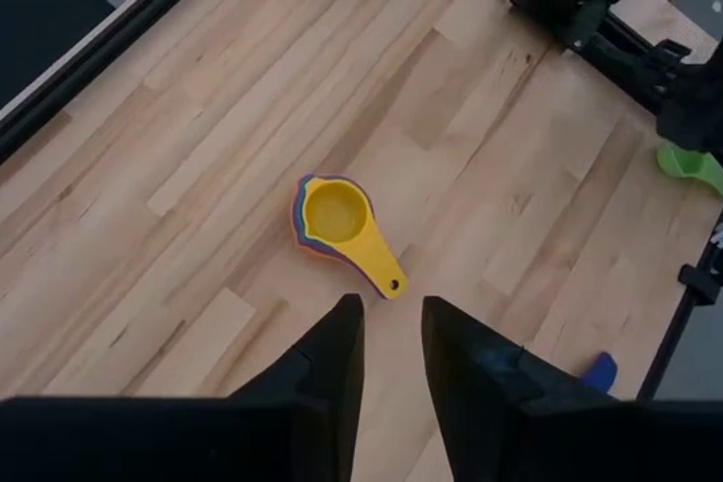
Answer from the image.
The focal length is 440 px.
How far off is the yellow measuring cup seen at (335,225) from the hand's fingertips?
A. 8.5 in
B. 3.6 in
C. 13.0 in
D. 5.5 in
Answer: C. 13.0 in
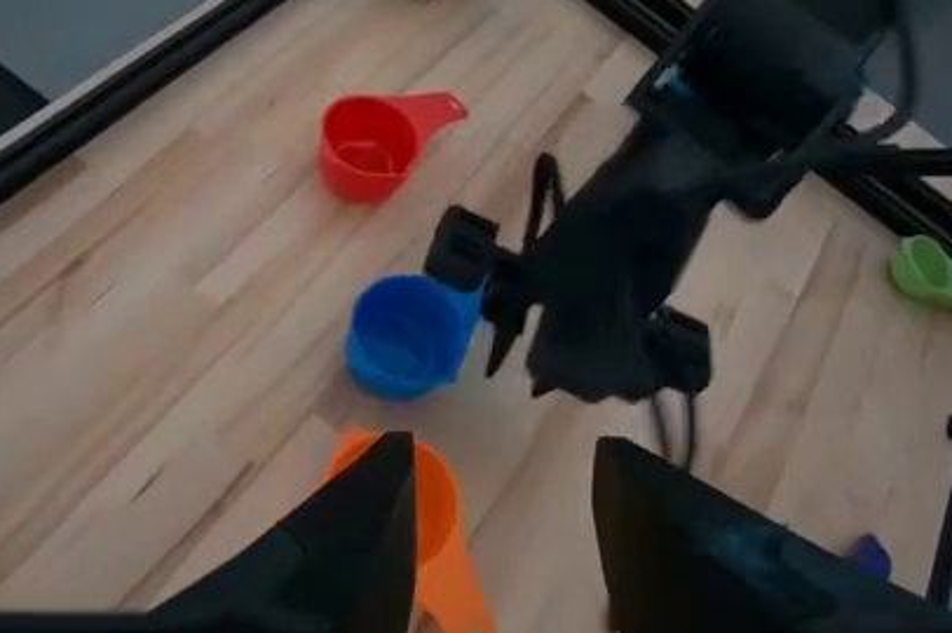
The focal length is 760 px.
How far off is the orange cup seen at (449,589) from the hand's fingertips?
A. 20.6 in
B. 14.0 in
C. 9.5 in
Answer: B. 14.0 in
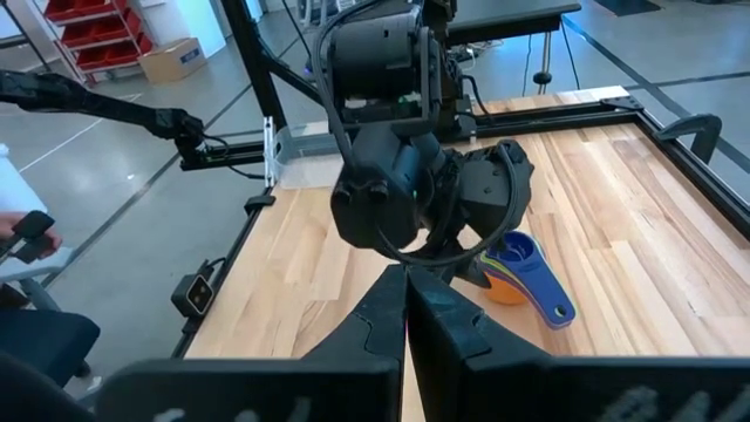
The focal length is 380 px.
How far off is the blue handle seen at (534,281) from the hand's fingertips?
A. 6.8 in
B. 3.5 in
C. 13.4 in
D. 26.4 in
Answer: C. 13.4 in
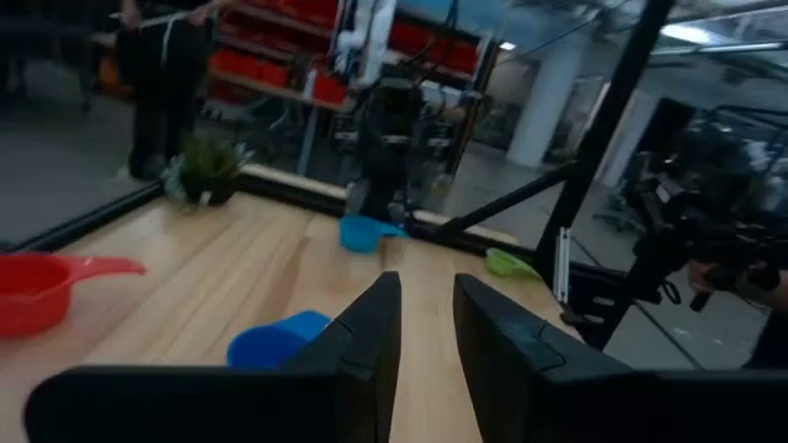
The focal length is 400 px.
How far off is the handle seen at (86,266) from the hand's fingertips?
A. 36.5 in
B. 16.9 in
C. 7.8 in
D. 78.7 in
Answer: B. 16.9 in
